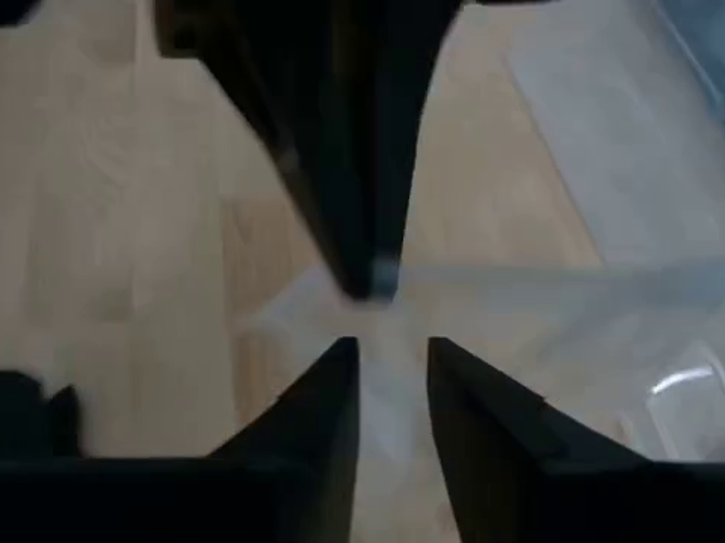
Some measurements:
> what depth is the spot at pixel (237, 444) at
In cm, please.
About 6.2 cm.
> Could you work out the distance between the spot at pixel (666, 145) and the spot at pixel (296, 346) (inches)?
About 14.8 in.
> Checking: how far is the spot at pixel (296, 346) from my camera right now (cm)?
About 23.5 cm.
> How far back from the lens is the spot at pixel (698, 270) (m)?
About 0.364 m.
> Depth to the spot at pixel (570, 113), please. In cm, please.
About 39.9 cm.
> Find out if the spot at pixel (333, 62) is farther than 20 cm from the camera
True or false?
False.
